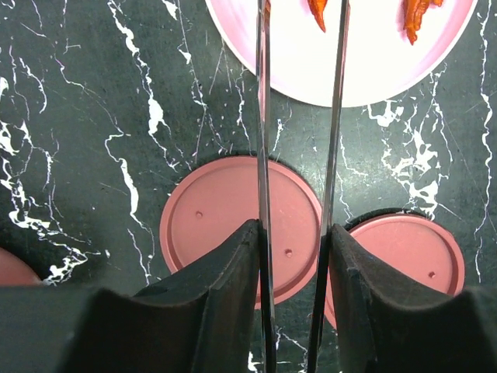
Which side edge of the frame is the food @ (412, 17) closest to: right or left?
right
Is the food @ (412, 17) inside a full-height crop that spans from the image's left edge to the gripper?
no
